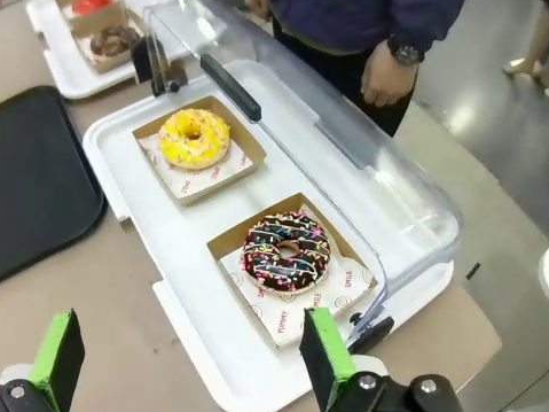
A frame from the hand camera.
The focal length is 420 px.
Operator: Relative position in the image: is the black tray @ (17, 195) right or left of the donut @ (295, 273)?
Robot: left
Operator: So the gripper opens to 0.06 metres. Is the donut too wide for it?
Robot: Yes
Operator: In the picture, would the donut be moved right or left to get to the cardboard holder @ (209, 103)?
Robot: left
